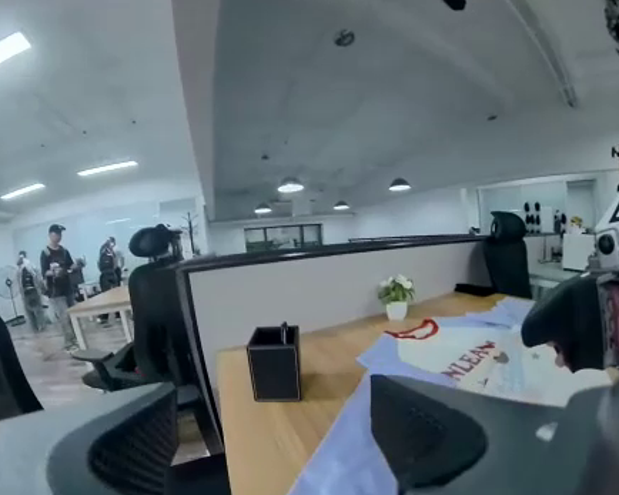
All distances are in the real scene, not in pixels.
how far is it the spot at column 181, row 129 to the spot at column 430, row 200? Around 6.39 m, point to point.
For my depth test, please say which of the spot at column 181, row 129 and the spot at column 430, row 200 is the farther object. That's the spot at column 430, row 200.
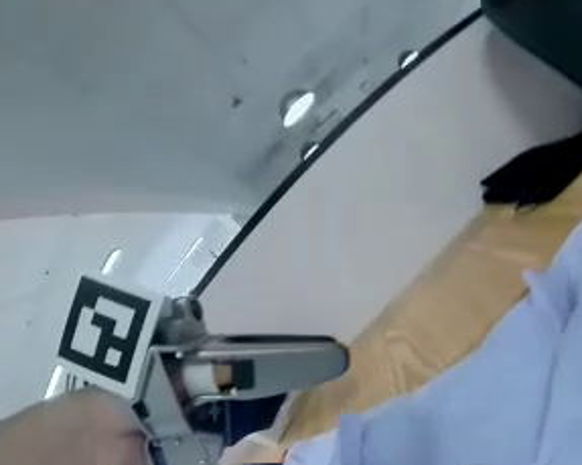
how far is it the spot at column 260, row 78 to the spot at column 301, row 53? Around 0.81 m, point to point.
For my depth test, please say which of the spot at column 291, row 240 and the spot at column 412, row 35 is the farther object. That's the spot at column 412, row 35.
